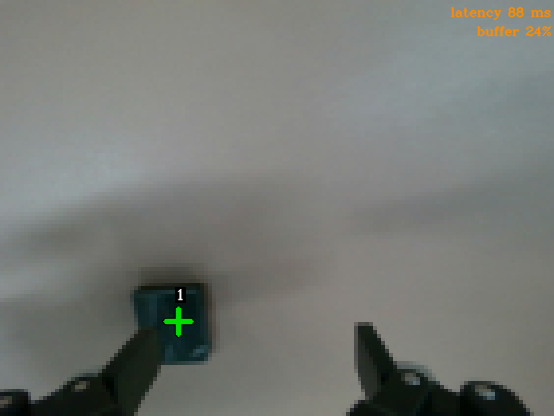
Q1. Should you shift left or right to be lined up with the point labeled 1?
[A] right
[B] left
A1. [B] left

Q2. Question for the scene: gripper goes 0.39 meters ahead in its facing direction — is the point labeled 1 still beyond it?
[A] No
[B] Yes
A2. [A] No

